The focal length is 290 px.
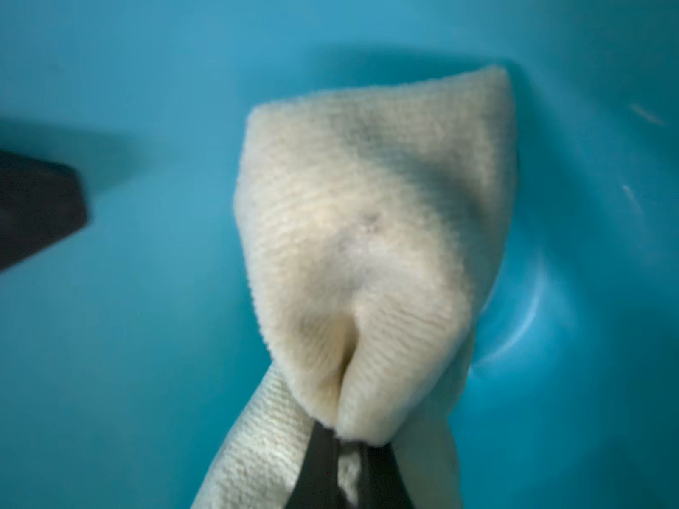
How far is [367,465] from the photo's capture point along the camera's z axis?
75mm

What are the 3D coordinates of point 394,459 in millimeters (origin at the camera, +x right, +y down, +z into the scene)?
(15, 52, 78)

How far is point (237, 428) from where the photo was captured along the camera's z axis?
106mm

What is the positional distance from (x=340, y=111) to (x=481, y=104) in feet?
0.11

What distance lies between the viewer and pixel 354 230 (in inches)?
2.56

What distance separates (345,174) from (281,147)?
15mm

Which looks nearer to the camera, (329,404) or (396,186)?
(396,186)

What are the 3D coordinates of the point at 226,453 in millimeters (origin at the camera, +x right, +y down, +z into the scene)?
(-40, 66, 103)

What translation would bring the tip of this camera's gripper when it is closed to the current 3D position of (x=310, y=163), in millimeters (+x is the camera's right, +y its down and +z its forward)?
(-9, -68, -33)

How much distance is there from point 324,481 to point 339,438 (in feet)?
0.05

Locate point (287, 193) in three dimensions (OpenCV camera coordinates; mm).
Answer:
(-11, -13, 64)

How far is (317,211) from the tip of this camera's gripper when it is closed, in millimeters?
67

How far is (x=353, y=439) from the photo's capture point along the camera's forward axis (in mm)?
86

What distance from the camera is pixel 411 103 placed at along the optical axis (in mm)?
63

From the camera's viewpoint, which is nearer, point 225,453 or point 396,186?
point 396,186

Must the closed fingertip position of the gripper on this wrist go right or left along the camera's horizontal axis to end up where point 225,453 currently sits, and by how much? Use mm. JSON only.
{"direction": "left", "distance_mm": 43}

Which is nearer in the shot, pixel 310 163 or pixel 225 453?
pixel 310 163

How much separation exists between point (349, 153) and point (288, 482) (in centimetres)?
9.6

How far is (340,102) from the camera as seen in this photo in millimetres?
63

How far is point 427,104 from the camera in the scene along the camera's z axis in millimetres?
63

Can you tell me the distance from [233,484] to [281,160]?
10.0 centimetres

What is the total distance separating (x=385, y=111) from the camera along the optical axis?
0.06m

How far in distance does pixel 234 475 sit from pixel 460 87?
0.13 metres

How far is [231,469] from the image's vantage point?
0.10m
